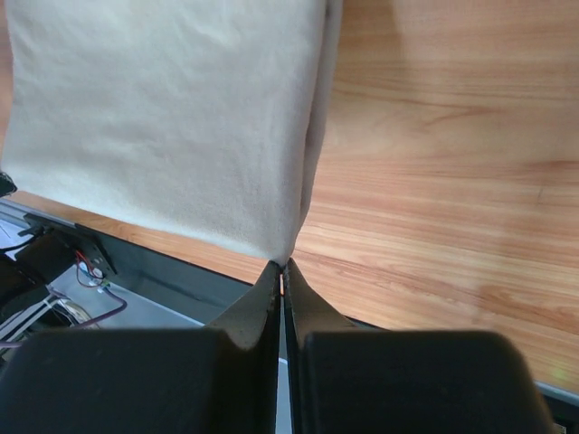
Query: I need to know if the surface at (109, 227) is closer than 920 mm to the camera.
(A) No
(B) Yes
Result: B
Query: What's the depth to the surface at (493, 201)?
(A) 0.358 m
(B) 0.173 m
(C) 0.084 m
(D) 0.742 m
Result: B
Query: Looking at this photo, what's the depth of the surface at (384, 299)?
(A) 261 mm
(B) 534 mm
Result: A
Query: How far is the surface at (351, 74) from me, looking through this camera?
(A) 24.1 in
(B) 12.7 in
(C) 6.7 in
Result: C
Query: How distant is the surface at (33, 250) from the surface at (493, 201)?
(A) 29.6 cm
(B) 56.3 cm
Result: B
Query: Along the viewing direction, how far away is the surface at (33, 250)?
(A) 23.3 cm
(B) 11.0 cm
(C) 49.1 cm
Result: C
